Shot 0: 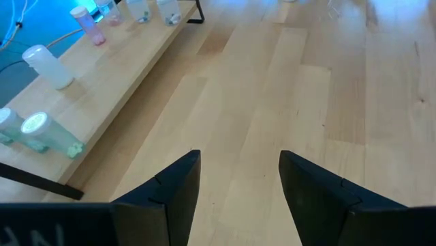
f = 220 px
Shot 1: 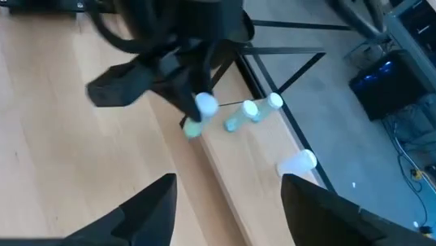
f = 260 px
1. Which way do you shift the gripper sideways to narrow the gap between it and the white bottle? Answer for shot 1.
right
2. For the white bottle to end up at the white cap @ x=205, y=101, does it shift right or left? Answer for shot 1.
left
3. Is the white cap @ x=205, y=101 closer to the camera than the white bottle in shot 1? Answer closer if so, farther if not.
closer
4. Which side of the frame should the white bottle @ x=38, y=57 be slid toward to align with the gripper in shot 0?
right
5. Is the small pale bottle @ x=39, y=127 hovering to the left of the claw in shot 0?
yes
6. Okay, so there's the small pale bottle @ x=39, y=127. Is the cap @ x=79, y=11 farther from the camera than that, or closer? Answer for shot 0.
farther
